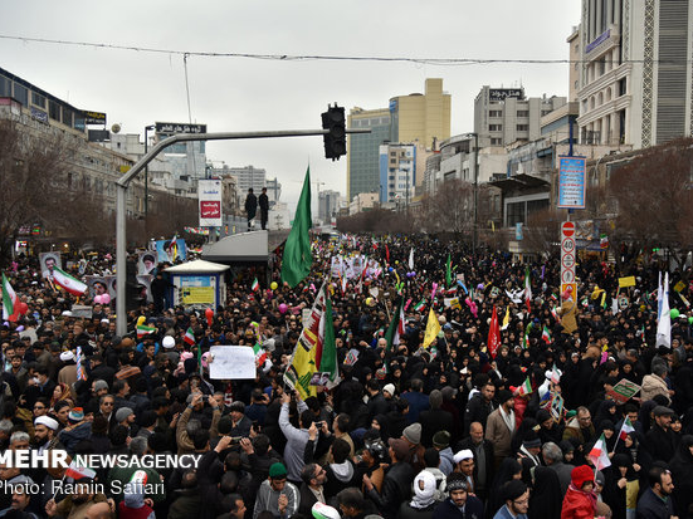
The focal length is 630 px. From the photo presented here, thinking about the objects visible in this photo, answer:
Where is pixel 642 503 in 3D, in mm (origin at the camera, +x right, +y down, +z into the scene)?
(2529, 2088, 5380)

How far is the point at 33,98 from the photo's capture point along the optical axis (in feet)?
202

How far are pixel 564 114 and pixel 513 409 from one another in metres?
72.8

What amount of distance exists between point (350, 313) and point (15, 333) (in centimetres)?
745

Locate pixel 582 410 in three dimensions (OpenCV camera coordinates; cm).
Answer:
(263, 168, 702)

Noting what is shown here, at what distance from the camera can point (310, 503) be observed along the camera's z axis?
5110 mm

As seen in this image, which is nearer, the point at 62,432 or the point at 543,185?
the point at 62,432

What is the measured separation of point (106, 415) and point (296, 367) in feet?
7.05

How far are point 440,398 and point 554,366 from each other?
99.9 inches

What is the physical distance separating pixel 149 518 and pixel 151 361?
5.27 meters

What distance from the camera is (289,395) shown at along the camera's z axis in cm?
750

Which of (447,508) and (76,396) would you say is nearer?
(447,508)

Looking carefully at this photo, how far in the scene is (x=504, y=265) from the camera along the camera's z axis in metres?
35.9

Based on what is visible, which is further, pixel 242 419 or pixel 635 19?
pixel 635 19

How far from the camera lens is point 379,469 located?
577cm

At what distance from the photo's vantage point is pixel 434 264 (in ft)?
119

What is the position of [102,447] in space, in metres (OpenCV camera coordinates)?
(-2.27, 1.76, 5.94)

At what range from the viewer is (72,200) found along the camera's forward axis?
38755 mm

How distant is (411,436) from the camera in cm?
605

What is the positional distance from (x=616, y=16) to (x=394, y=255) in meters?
33.4

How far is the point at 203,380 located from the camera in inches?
334

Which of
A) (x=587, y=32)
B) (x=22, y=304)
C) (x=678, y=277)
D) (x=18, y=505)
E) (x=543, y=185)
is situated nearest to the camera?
(x=18, y=505)

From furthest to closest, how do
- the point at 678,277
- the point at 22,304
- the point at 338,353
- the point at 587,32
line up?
the point at 587,32
the point at 678,277
the point at 22,304
the point at 338,353
